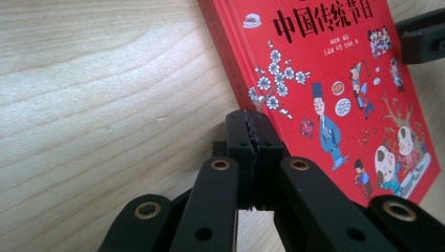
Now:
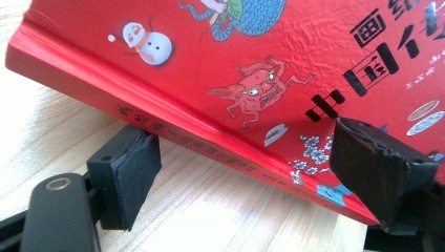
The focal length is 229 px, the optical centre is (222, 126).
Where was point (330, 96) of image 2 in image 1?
moved
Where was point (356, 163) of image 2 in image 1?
on the gripper
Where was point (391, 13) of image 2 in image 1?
out of view
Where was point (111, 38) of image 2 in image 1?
out of view
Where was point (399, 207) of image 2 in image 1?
on the gripper
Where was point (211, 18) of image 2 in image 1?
out of view
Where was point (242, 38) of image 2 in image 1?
out of view
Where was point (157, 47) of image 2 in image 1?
out of view
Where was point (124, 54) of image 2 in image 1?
out of view
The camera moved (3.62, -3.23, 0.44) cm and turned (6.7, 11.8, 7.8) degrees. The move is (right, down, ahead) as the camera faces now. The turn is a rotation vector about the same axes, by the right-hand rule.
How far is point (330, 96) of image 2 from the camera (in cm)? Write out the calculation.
Same point in image 1: it moved, so can't triangulate
Depth by eye ~ 8.9 cm
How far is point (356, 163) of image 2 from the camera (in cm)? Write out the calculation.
Same point in image 1: it moves with the camera, so can't triangulate
Depth by eye ~ 8.3 cm
